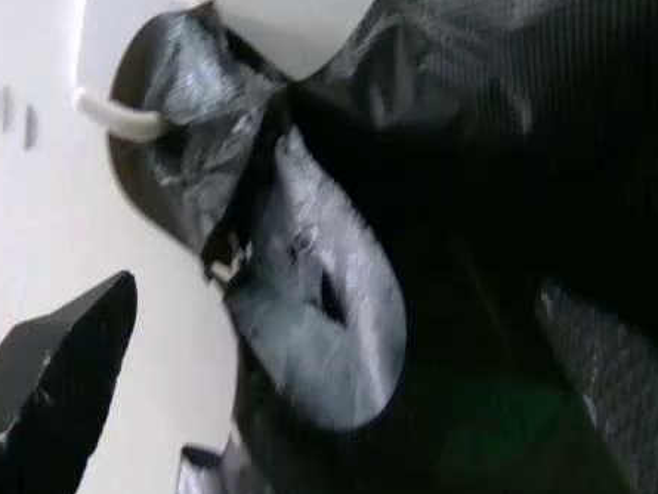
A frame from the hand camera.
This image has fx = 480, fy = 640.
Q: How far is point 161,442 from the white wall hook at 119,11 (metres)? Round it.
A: I'd say 0.16 m.
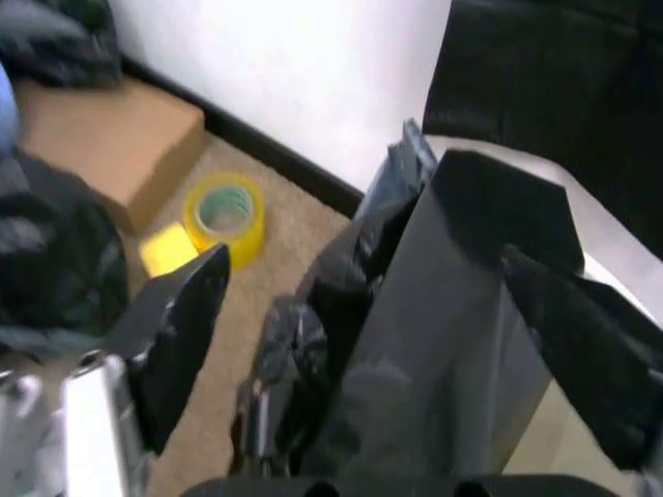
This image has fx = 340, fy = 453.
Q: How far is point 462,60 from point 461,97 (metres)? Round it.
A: I'd say 0.03 m.
